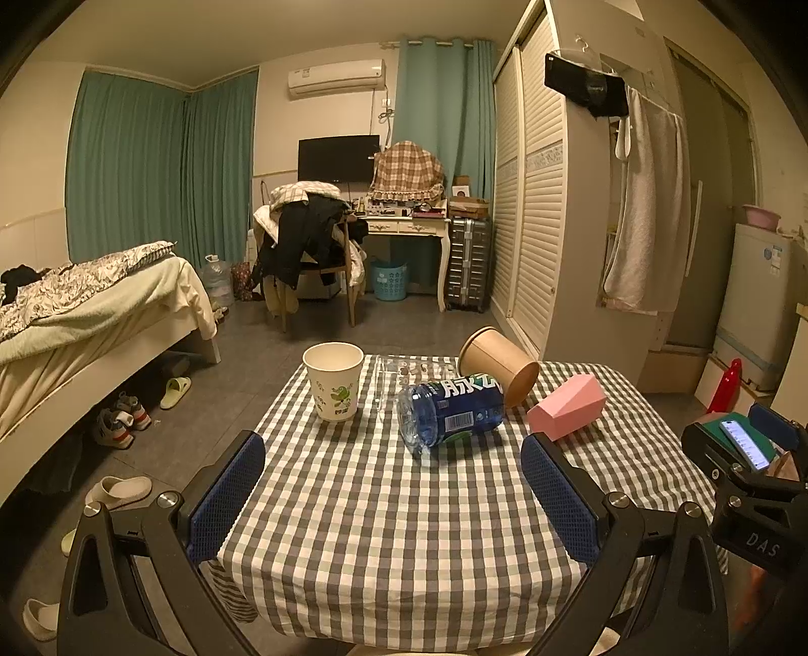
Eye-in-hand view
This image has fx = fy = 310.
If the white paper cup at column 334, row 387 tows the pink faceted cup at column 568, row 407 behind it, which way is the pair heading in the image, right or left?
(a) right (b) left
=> (b)
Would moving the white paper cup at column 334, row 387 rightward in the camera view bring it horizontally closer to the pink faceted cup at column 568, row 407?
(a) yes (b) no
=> (a)
